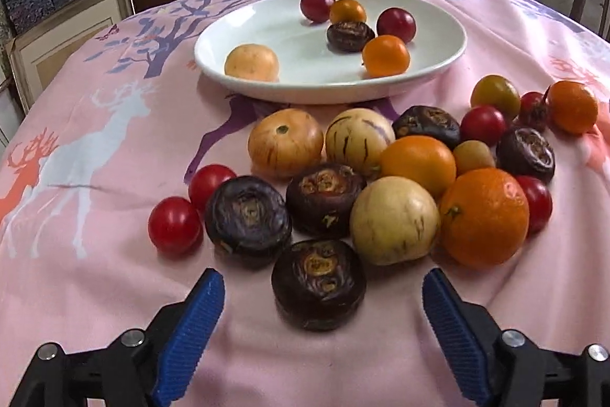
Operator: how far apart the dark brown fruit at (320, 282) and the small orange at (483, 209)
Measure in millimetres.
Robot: It's about 72 millimetres.
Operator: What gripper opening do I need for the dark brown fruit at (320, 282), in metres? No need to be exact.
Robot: Best guess: 0.04 metres.
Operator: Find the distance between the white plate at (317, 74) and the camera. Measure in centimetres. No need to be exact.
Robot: It's 26 centimetres away.
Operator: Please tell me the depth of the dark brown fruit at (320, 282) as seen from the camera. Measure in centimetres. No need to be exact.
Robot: It's 12 centimetres away.
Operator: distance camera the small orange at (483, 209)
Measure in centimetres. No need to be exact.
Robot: Around 12 centimetres.
